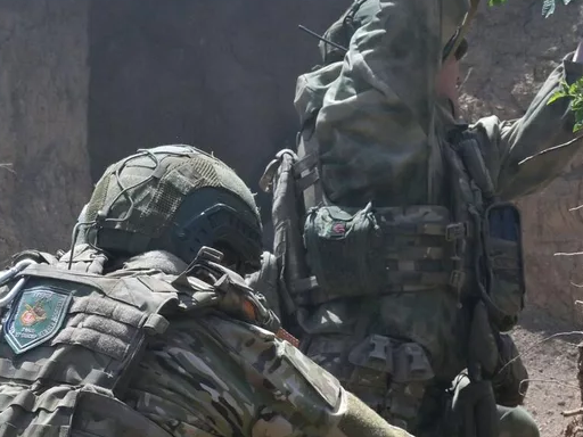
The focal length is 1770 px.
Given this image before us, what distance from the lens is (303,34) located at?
35.8ft

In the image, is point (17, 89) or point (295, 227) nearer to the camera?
point (295, 227)

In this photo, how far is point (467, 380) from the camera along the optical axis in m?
6.38

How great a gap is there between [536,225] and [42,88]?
10.3ft

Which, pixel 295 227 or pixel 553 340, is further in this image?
pixel 553 340

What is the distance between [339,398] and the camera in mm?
4290

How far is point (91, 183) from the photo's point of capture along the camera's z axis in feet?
36.2

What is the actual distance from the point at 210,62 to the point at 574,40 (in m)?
2.44

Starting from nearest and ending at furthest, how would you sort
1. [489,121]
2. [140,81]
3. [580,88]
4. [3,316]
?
[3,316], [580,88], [489,121], [140,81]

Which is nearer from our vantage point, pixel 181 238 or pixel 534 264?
pixel 181 238

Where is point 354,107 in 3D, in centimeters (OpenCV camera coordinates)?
(22, -39, 630)

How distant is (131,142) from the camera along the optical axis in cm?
1135

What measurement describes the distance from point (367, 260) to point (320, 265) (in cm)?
19

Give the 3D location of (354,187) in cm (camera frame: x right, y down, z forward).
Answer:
(23, -11, 637)

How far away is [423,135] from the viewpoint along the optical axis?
6367mm

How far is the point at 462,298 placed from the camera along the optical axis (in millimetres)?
6462

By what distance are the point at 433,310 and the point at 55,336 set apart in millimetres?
2539

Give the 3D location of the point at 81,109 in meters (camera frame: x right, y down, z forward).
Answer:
(-1.31, -0.68, 11.03)

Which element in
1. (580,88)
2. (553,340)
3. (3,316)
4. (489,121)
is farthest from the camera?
(553,340)

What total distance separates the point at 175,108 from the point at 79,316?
288 inches

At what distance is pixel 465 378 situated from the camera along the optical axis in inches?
251

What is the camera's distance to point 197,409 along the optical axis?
4.08 meters

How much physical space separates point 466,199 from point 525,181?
45 centimetres
